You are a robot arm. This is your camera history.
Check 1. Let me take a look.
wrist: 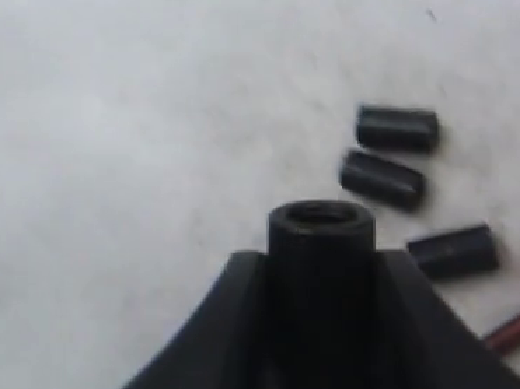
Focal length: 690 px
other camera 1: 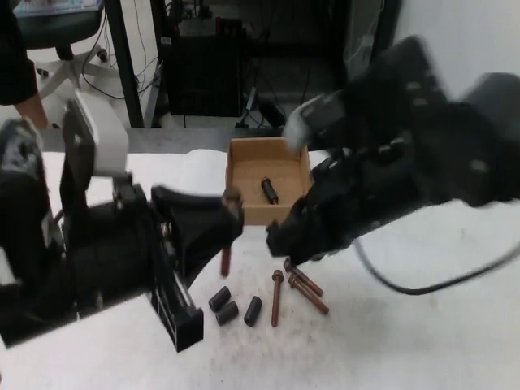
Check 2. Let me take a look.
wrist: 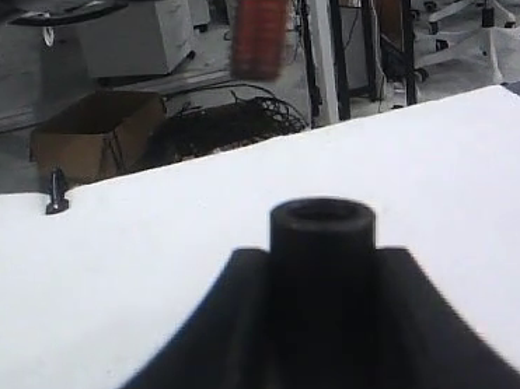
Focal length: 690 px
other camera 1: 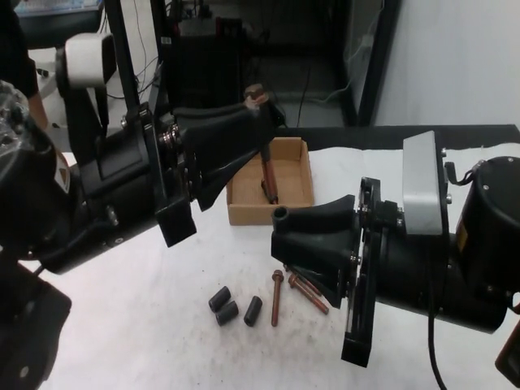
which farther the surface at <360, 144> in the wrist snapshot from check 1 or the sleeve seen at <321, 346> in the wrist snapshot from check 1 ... The surface at <360, 144> in the wrist snapshot from check 1
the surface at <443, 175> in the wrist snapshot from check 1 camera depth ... 29 cm
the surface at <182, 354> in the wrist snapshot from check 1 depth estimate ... 9 cm
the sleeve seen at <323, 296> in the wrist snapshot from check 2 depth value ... 11 cm
